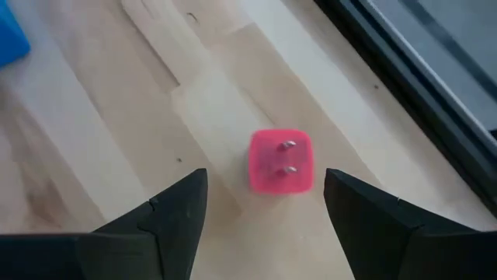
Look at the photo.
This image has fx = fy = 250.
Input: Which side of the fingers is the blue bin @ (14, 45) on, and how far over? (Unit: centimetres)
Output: left 15.9 centimetres
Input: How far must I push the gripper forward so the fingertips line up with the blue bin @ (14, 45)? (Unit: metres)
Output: 0.075 metres
